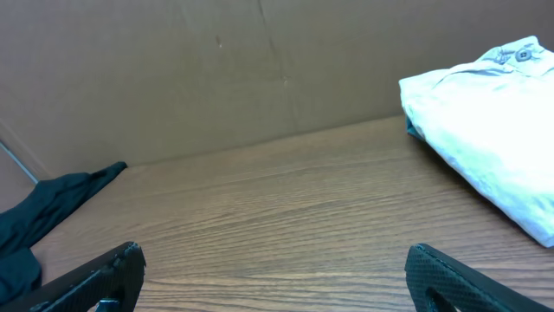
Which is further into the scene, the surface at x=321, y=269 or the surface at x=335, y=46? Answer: The surface at x=335, y=46
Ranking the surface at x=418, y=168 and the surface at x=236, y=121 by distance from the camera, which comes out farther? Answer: The surface at x=236, y=121
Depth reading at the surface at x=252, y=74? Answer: 0.582 meters
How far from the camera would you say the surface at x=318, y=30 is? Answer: 0.519 meters
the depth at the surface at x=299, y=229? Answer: 0.372 meters
